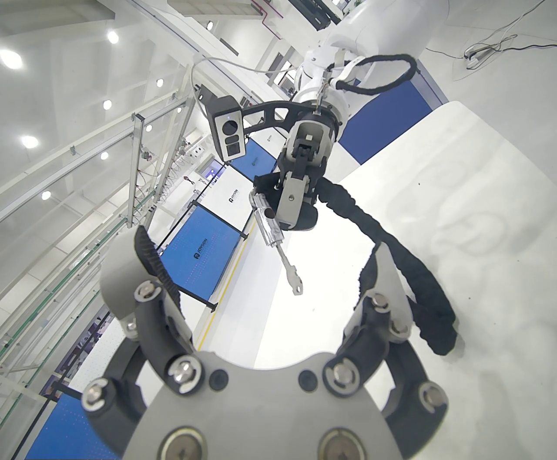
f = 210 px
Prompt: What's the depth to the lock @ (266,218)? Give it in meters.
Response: 0.194 m.

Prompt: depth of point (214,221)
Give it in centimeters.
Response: 383.1 cm.

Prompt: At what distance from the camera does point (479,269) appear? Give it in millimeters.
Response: 243 mm.

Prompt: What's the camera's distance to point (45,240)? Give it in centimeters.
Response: 441.2 cm.

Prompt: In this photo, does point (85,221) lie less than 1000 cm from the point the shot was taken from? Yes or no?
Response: Yes.

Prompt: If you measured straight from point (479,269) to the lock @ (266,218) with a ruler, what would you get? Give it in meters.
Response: 0.278 m.

